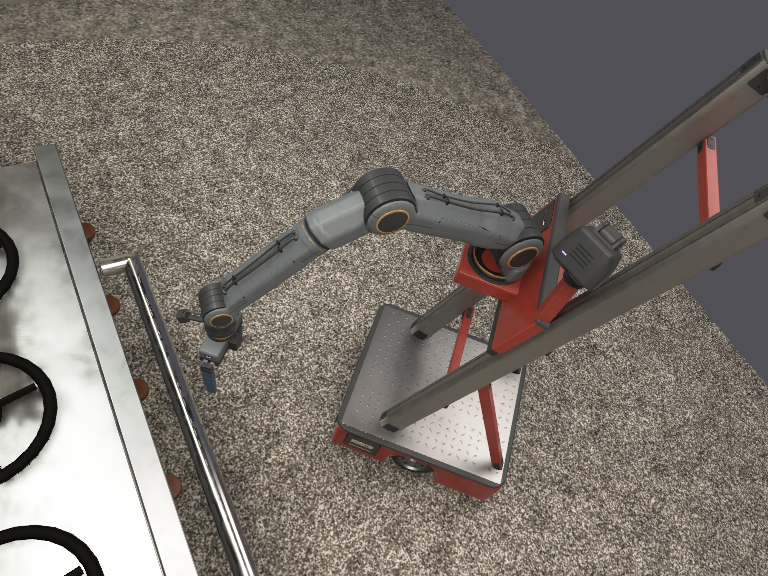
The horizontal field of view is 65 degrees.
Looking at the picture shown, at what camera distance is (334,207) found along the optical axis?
1.151 m

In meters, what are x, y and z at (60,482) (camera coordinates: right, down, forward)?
(-0.586, 0.353, 1.097)

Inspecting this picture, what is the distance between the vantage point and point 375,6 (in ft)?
12.219

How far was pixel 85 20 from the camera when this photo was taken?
120.84 inches

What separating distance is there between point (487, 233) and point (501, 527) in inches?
49.04

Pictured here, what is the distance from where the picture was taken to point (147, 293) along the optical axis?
1643mm

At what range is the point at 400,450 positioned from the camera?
197.2 centimetres

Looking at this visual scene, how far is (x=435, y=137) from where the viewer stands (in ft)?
10.386

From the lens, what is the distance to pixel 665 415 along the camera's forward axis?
251.0 centimetres

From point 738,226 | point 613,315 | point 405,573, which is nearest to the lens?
point 738,226

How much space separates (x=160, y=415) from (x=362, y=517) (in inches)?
30.03

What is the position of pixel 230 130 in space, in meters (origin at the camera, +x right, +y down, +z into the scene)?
(-0.727, -0.746, 2.866)

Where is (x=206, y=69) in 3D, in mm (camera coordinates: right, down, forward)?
(-899, -1107, 3066)

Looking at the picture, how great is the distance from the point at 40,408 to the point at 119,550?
1.042ft

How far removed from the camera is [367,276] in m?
2.568

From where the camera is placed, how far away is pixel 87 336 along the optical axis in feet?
4.137

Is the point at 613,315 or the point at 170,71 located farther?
the point at 170,71

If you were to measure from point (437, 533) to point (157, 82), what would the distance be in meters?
2.401

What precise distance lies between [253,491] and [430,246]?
1.308 metres

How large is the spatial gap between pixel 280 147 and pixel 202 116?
0.399 m

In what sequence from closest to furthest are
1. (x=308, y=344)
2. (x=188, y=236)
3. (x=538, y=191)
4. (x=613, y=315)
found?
(x=613, y=315) < (x=308, y=344) < (x=188, y=236) < (x=538, y=191)

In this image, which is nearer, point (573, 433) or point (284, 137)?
point (573, 433)

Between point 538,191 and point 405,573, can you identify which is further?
point 538,191
